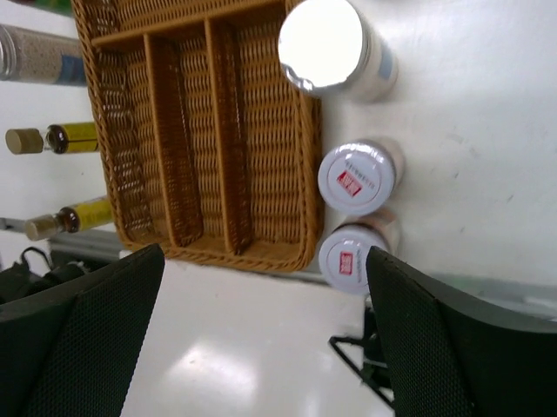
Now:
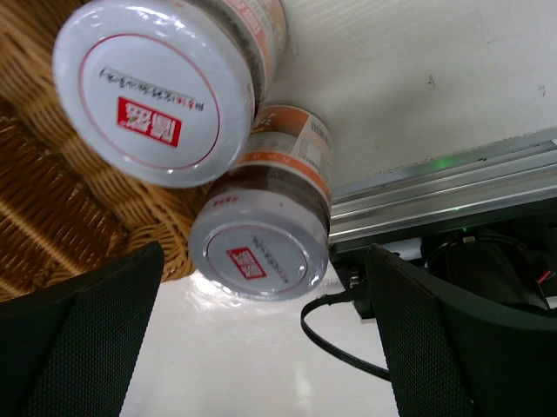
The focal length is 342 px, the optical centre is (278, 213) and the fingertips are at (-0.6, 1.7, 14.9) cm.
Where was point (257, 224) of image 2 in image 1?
[360, 245]
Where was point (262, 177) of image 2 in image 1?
[368, 229]
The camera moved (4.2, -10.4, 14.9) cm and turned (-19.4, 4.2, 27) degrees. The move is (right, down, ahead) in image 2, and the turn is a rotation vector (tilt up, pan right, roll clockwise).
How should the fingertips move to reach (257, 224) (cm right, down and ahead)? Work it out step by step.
Match in image 1: (360, 245)
Lens distortion: small
Without the rotation = (360, 245) rotated by (19.4, -4.2, -27) degrees = (316, 95)
Shift in y = 95 − 224 = -129 px
Pixels from centre = 95 − 213 = -118 px
Depth = (focal length × move down − pixels from centre × move ahead) ÷ shift = (342 × (-10.4) − (-118) × 14.9) ÷ (-129) = (-3556.8 − (-1758.2)) ÷ (-129) = -1798.6 ÷ (-129) = 13.9 cm
Right of the camera = (x − centre x) × depth ÷ focal length = (257 − 278) × 13.9 ÷ 342 = -0.9 cm
Down from the camera = (y − centre y) × depth ÷ focal length = (224 − 213) × 13.9 ÷ 342 = 0.4 cm
From the fingertips = (right, down, depth) − fingertips = (-0.9, 0.4, 13.9) − (-0.6, 1.7, 14.9) = (-0.3, -1.3, -1.0) cm
Between the fingers? maybe
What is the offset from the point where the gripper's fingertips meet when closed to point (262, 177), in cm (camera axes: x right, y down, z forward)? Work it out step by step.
Match in image 1: (368, 229)
Lens distortion: small
Without the rotation = (368, 229) rotated by (19.4, -4.2, -27) degrees = (317, 76)
Shift in y = 76 − 177 = -101 px
Pixels from centre = 76 − 213 = -137 px
Depth = (focal length × move down − pixels from centre × move ahead) ÷ shift = (342 × (-10.4) − (-137) × 14.9) ÷ (-101) = (-3556.8 − (-2041.3)) ÷ (-101) = -1515.5 ÷ (-101) = 15.0 cm
Right of the camera = (x − centre x) × depth ÷ focal length = (262 − 278) × 15.0 ÷ 342 = -0.7 cm
Down from the camera = (y − centre y) × depth ÷ focal length = (177 − 213) × 15.0 ÷ 342 = -1.6 cm
From the fingertips = (right, down, depth) − fingertips = (-0.7, -1.6, 15.0) − (-0.6, 1.7, 14.9) = (-0.1, -3.3, 0.1) cm
Between the fingers? no
